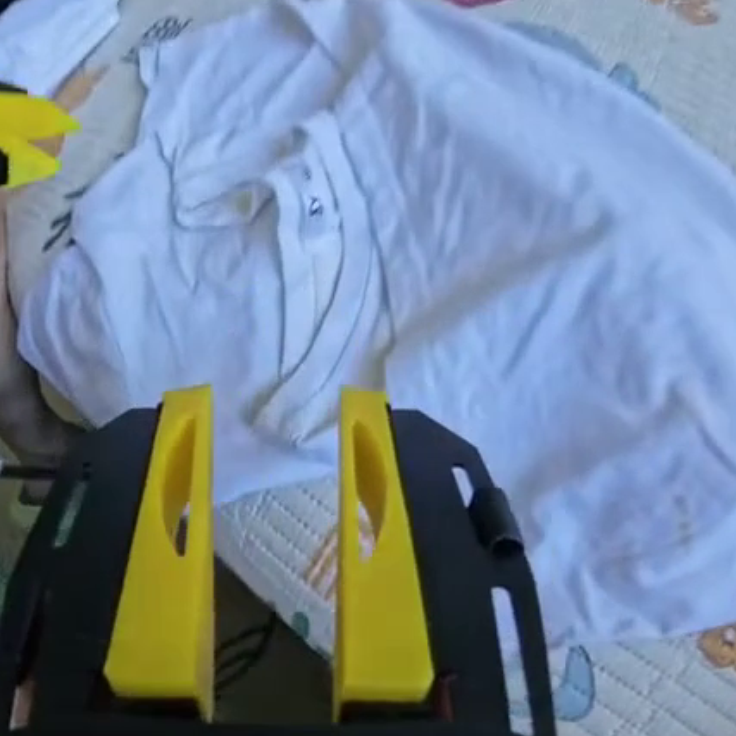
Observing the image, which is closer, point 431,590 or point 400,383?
point 431,590

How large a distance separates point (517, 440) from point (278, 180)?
19.5 centimetres

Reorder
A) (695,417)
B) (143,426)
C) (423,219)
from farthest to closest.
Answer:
(423,219)
(695,417)
(143,426)

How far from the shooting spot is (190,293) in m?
0.279

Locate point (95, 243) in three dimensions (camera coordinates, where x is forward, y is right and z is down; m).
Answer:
(0.315, -0.197, -0.096)

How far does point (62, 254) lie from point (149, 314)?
119mm

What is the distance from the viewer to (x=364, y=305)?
0.252 meters

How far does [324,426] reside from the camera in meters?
0.240

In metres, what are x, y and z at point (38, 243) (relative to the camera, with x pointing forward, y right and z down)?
(0.336, -0.269, -0.110)

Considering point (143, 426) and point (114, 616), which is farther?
point (143, 426)

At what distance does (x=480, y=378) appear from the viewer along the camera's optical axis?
0.215 metres

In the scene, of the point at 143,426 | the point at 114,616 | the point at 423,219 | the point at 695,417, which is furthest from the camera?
the point at 423,219

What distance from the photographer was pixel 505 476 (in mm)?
204

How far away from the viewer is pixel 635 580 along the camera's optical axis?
0.634ft

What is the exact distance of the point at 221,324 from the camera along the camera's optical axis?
10.57 inches

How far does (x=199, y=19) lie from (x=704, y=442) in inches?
19.85

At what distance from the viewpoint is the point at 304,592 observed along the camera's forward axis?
23.4cm

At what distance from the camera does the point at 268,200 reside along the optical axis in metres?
0.284

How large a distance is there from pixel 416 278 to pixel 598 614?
0.183 meters

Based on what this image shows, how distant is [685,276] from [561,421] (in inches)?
3.67

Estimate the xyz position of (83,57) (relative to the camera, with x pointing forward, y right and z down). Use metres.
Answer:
(0.399, -0.283, -0.342)

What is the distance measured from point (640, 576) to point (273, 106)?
13.93 inches

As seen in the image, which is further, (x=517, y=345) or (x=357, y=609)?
(x=517, y=345)
